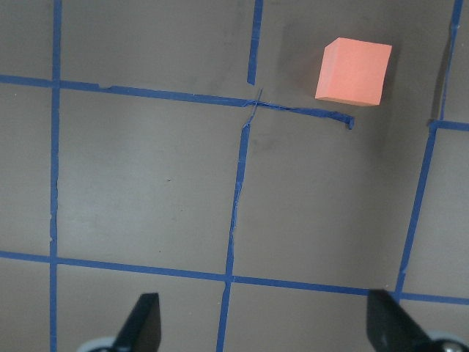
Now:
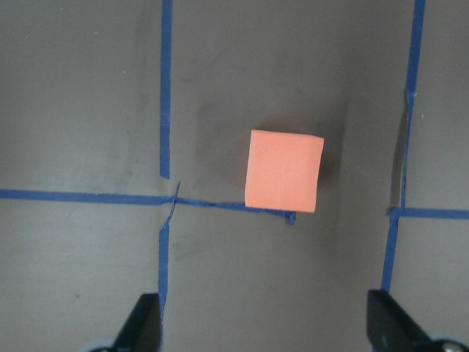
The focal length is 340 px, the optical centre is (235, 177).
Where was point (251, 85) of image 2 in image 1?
[328, 10]
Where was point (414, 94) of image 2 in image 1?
[457, 27]
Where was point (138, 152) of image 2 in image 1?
[231, 61]
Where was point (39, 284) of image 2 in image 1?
[138, 169]
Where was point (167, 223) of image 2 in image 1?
[249, 122]
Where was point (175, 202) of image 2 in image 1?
[257, 105]
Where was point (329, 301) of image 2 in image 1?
[374, 197]
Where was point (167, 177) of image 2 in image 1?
[252, 84]
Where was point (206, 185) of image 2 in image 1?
[283, 92]
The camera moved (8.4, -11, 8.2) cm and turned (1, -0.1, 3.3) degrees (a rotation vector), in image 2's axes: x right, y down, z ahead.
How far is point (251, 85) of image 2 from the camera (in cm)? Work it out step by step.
In image 1: (328, 10)
Lens distortion: small
With the camera's turn undone = (328, 10) rotated by (-1, 0.1, -3.3) degrees = (318, 12)
Shift in y = 12 - 85 = -73 px
Pixels from centre = 12 - 177 = -165 px
Depth = (focal length * move down - pixels from centre * move ahead) / shift = (340 * (-11) - (-165) * 8.2) / (-73) = (-3740 - (-1353)) / (-73) = -2387 / (-73) = 32.7 cm
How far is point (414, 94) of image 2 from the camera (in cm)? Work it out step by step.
In image 1: (457, 27)
Lens distortion: small
With the camera's turn undone = (457, 27) rotated by (-1, 0.1, -3.3) degrees = (447, 21)
Shift in y = 21 - 94 = -73 px
Pixels from centre = 21 - 177 = -156 px
Depth = (focal length * move down - pixels from centre * move ahead) / shift = (340 * (-11) - (-156) * 8.2) / (-73) = (-3740 - (-1279.2)) / (-73) = -2460.8 / (-73) = 33.7 cm
